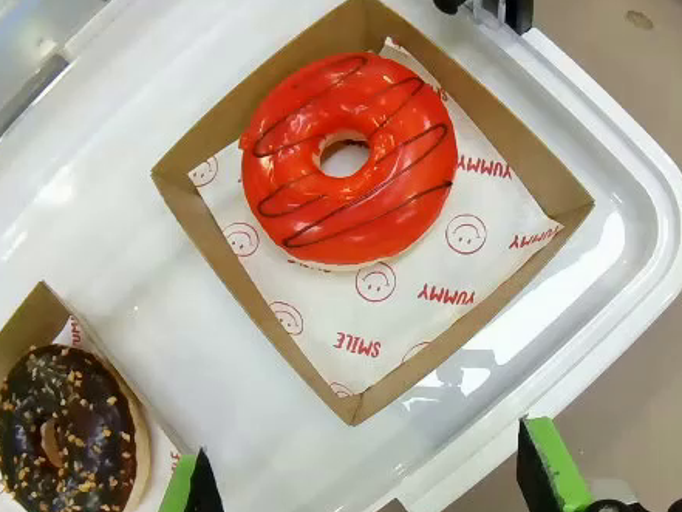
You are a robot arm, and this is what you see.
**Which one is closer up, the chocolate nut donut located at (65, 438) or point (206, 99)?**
the chocolate nut donut located at (65, 438)

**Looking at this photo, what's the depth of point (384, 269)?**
roughly 24.5cm

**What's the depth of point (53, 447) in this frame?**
roughly 23.3cm

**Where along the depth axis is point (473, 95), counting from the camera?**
roughly 23.0cm

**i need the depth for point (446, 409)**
roughly 22.8cm

